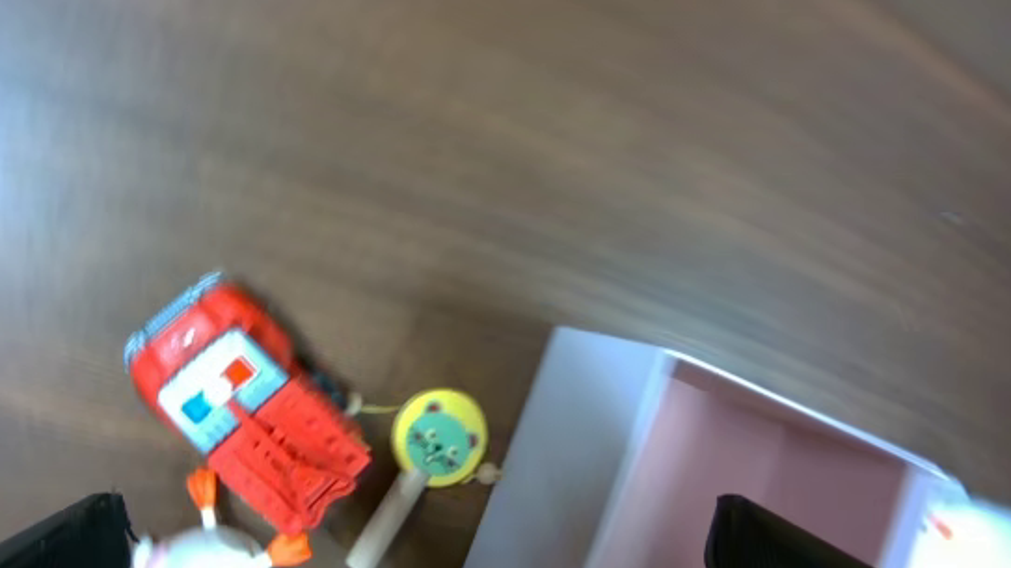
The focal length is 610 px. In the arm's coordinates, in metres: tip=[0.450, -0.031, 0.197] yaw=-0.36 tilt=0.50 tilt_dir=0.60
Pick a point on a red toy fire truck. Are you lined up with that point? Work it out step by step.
Red toy fire truck: pixel (228, 382)
Going straight down, the gripper lands at: (307, 376)
Offset right in the picture ≈ -0.029 m
Offset up in the picture ≈ 0.001 m
Picture right, in the arm's axes = (cos(yaw), sin(yaw)) = (cos(-0.36), sin(-0.36)) = (0.936, -0.352)
Picture up, in the arm's axes = (-sin(yaw), cos(yaw)) = (0.352, 0.936)
Move = offset right × picture right + offset up × picture up = -0.029 × (0.936, -0.352) + 0.001 × (0.352, 0.936) = (-0.027, 0.011) m
Target = tip + move = (0.450, -0.031) + (-0.027, 0.011) = (0.423, -0.020) m
Distance to move = √((-0.027)² + 0.011²) = 0.029 m
Lined up (within 0.02 m)? 0.029 ≥ 0.02, so no
